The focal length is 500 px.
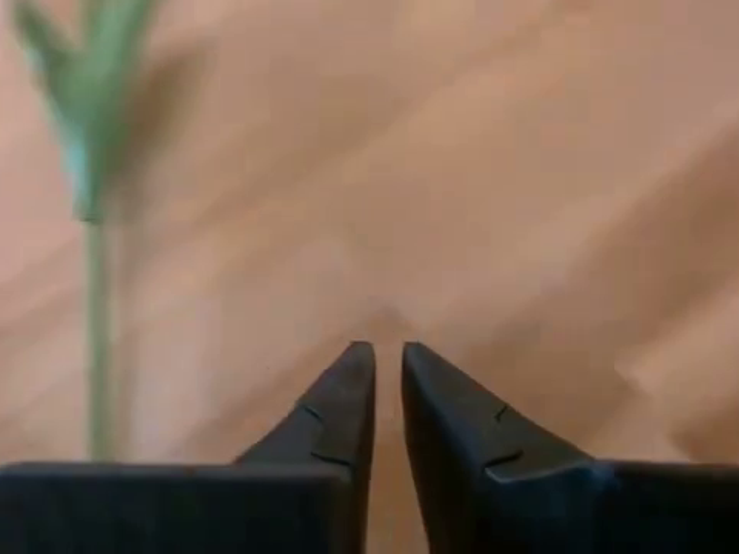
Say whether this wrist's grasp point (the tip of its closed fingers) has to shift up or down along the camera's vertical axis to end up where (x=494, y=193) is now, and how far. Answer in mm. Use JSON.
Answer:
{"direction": "up", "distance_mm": 48}

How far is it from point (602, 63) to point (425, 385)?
0.494 feet

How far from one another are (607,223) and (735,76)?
0.235 ft

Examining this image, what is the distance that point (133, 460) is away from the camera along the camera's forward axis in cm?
15.2

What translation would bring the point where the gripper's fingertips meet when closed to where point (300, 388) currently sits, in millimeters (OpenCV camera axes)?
(-27, 15, 47)

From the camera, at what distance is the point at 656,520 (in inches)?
1.44

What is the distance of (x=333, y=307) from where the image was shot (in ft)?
0.53

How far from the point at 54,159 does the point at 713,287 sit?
0.23m

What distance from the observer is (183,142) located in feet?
0.56

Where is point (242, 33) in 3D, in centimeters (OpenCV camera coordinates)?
(-4.5, -8.7, 17.6)

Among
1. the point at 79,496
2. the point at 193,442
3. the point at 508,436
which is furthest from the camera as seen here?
the point at 193,442

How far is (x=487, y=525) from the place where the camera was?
59 millimetres

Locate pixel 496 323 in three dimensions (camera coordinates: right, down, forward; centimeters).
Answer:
(4.1, 1.5, 16.2)

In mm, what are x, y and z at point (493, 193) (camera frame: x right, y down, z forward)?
(41, -28, 169)

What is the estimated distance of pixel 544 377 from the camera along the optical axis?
0.16 meters

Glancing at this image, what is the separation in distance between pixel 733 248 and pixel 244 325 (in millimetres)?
162

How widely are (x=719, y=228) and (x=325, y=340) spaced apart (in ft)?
0.44

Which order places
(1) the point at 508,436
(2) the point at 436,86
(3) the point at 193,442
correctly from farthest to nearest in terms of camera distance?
1. (2) the point at 436,86
2. (3) the point at 193,442
3. (1) the point at 508,436

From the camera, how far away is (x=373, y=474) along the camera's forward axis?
0.15 meters

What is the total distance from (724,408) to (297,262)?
5.60 inches

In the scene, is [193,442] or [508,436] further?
[193,442]

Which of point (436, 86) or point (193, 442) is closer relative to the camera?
point (193, 442)

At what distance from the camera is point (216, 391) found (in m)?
0.16

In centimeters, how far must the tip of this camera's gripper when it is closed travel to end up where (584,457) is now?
5.3

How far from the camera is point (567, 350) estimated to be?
0.16 m

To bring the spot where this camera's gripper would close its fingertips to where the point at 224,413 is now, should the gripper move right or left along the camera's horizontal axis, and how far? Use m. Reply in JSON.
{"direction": "left", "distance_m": 0.051}

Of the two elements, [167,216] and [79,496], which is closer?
[79,496]
